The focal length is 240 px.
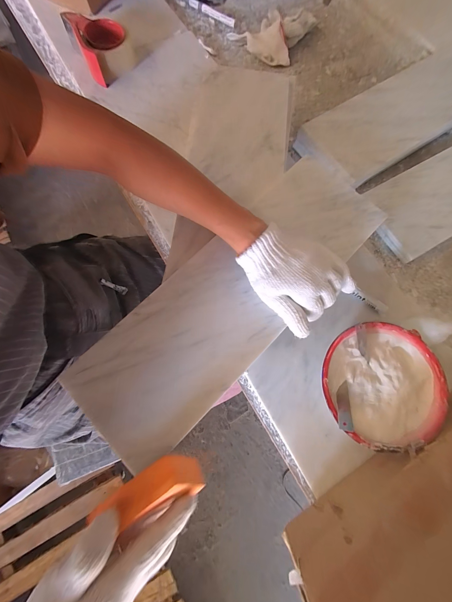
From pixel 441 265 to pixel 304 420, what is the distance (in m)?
0.387

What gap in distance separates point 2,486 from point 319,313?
1230 mm

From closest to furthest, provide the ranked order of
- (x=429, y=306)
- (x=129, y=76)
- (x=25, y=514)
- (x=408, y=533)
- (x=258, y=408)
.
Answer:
(x=408, y=533) → (x=258, y=408) → (x=429, y=306) → (x=129, y=76) → (x=25, y=514)

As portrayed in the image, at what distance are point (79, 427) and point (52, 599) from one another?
228 millimetres

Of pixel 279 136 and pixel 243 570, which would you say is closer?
pixel 279 136

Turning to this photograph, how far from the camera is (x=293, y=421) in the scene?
36.4 cm

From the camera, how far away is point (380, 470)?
12.42 inches

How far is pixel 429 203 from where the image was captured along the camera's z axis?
0.456 m

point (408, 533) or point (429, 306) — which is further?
point (429, 306)

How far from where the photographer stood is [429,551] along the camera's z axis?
20.0 centimetres

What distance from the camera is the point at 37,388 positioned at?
312 mm

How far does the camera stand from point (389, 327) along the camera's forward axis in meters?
0.350

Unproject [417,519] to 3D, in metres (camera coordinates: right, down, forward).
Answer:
(0.183, 0.210, 0.229)

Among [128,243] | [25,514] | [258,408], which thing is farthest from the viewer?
[25,514]

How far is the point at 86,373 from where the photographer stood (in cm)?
28.2

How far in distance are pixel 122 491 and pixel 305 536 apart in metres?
0.233

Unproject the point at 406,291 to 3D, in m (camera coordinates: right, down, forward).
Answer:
(0.324, -0.017, 0.427)

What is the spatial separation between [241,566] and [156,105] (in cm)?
154.0

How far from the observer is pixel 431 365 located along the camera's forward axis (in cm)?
34.2

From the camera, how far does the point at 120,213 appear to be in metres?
1.421

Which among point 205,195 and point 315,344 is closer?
point 205,195

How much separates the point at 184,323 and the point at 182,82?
22.71 inches

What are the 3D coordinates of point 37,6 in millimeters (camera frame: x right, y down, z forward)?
(-470, -733, 594)
